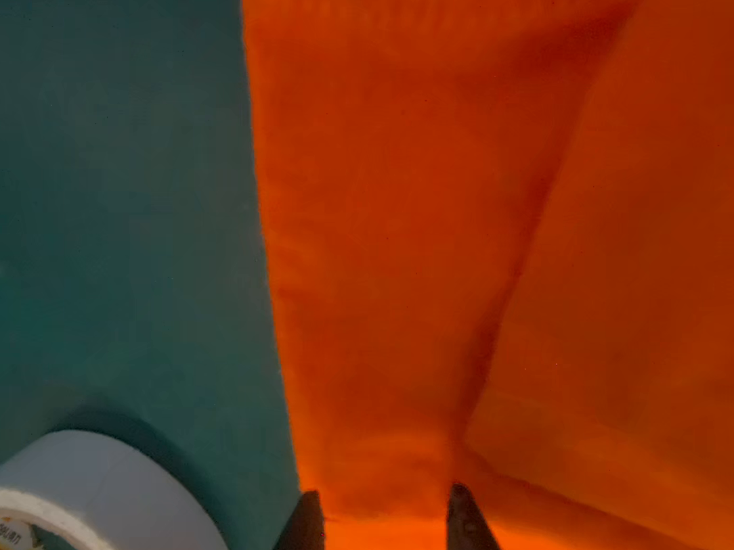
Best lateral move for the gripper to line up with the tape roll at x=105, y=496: left.
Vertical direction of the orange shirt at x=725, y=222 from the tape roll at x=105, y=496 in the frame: up
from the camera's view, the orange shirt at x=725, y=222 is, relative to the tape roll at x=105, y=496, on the right.
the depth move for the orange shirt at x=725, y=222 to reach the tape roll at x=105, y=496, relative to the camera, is farther
